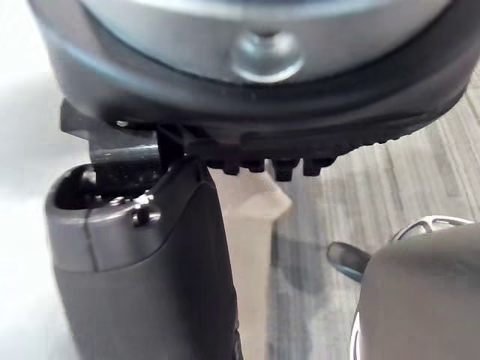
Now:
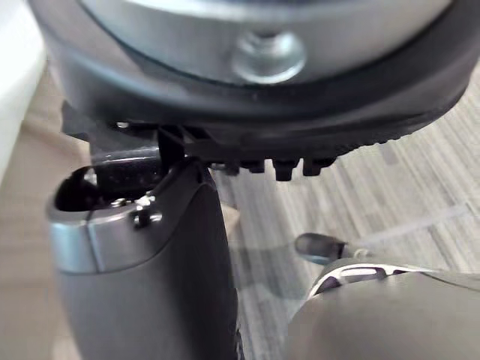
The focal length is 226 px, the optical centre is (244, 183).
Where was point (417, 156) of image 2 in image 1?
[450, 196]
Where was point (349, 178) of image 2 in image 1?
[376, 201]
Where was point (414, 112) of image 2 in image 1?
on the gripper
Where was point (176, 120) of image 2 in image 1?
on the gripper
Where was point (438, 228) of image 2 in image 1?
hidden
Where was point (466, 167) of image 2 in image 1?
out of view
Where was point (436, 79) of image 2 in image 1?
on the gripper
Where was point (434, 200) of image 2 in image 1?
hidden
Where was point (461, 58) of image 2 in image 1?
on the gripper
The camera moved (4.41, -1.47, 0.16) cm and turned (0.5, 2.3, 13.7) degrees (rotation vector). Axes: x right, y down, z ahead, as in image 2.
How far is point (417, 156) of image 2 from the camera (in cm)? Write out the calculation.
Same point in image 1: (450, 196)
Lens distortion: small
With the camera's turn undone = (450, 196) rotated by (-0.5, -2.3, -13.7) degrees = (432, 151)
Parallax in x = 432 − 417 = 15 px
Pixels from centre = 432 − 244 = 188 px
Depth = (focal length × move right − pixels from centre × move ahead) ÷ parallax = (226 × 4.41 − 188 × 0.16) ÷ 15 = (996.66 − 30.08) ÷ 15 = 966.58 ÷ 15 = 64.4 cm
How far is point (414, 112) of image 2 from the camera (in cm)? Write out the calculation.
Same point in image 1: it moves with the camera, so can't triangulate
Depth ≈ 6.2 cm
